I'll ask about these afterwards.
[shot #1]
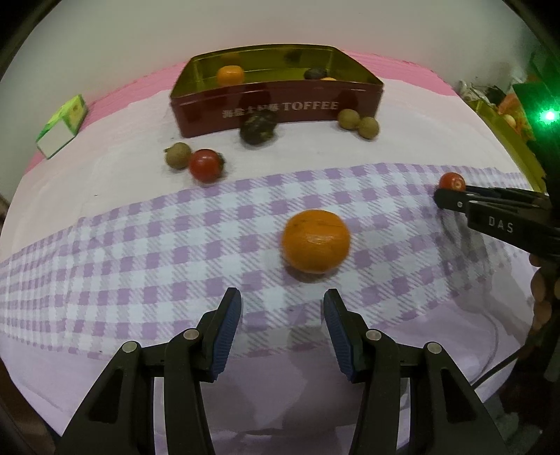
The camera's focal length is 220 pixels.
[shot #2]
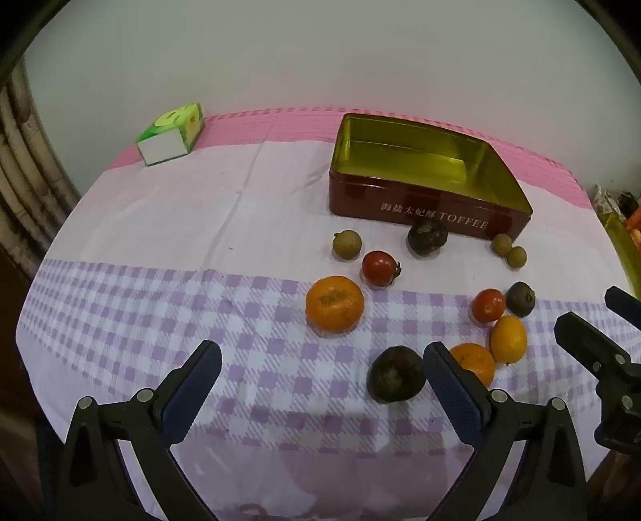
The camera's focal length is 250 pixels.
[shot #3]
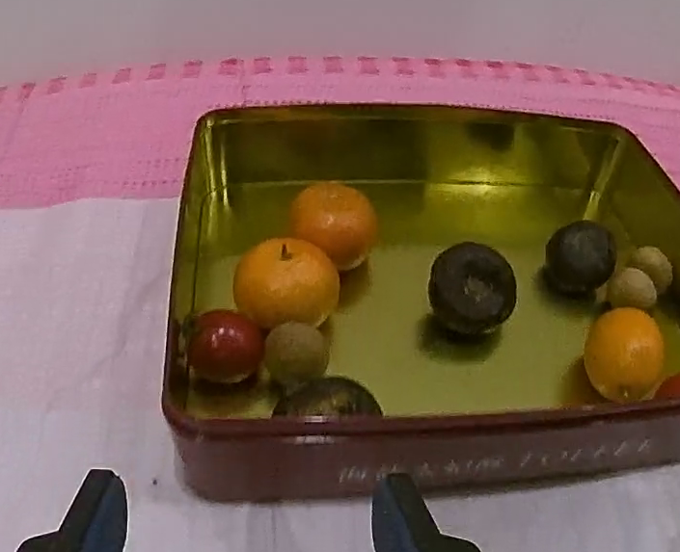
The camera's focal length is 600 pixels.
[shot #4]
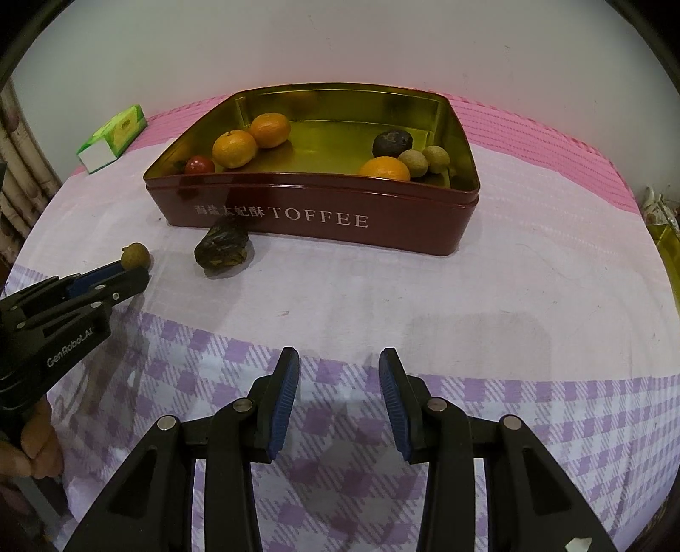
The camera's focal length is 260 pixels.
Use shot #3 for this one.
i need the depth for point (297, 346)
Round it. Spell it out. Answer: Twenty-two centimetres.
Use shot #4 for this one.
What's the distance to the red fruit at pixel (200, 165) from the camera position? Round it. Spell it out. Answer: Nineteen centimetres.
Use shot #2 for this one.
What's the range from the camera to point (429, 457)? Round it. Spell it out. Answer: Thirteen centimetres.
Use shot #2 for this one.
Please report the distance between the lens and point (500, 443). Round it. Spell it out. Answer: Four centimetres.
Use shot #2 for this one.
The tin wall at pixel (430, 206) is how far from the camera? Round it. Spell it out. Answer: Twenty-two centimetres.
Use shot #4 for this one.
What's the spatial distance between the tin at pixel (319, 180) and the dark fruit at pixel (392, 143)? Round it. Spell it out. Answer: Ten centimetres.
